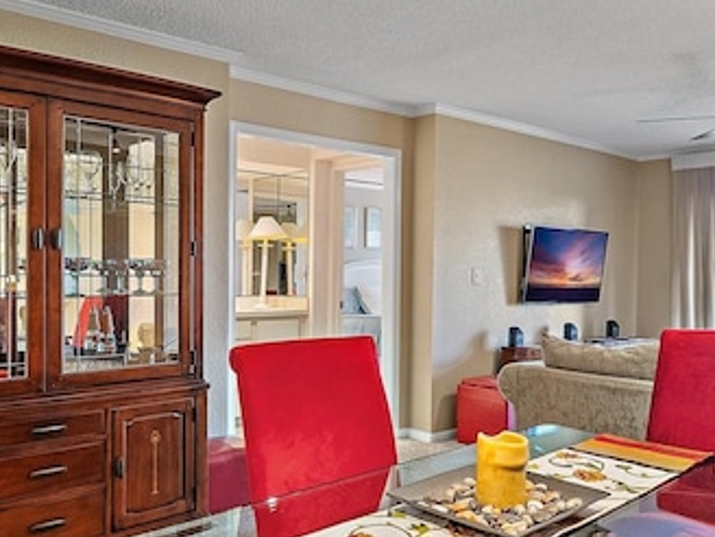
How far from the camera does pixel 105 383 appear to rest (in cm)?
322

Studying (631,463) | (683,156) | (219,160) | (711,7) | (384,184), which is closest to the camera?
(631,463)

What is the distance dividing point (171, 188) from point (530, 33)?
195 centimetres

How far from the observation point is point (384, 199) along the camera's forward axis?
5.46 meters

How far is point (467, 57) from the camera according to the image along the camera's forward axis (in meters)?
4.04

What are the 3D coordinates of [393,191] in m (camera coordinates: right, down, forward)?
(0.29, -0.59, 5.39)

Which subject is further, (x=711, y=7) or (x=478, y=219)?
(x=478, y=219)

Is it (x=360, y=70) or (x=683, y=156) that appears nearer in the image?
(x=360, y=70)

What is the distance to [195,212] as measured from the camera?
345cm

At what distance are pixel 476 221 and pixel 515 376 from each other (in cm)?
166

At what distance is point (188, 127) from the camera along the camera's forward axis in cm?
343

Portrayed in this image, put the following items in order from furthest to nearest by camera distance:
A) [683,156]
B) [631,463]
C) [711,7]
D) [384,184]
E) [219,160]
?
1. [683,156]
2. [384,184]
3. [219,160]
4. [711,7]
5. [631,463]

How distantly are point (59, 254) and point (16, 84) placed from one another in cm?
70

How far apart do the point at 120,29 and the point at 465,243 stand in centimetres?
291

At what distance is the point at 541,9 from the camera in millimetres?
3209

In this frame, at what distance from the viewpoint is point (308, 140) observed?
15.9 feet

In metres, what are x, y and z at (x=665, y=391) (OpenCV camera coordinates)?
(1.17, 0.47, 2.56)

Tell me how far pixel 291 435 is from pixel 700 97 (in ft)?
13.1

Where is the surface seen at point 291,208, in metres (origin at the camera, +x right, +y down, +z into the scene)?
(-0.65, -0.62, 7.35)

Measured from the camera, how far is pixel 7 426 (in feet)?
9.66

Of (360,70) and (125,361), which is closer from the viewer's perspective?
(125,361)

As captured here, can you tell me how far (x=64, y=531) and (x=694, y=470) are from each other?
2456mm

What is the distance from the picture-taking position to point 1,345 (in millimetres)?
3069
